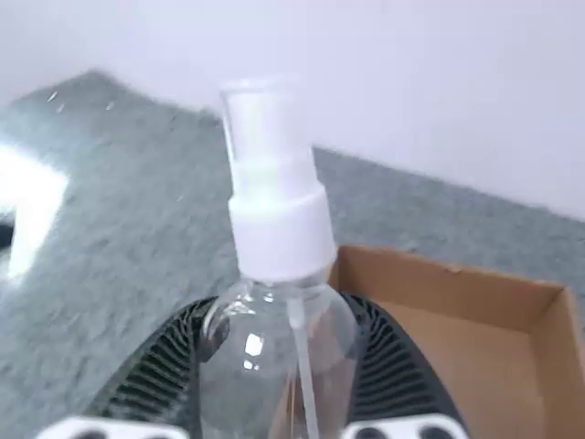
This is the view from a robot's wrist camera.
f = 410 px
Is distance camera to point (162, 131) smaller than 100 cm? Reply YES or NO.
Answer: YES
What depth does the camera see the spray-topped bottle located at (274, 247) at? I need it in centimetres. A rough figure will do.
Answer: 9
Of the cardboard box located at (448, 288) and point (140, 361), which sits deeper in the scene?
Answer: cardboard box located at (448, 288)
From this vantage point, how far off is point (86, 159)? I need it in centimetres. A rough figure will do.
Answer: 52
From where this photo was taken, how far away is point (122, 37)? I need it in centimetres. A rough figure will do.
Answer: 71
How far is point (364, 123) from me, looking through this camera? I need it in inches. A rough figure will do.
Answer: 23
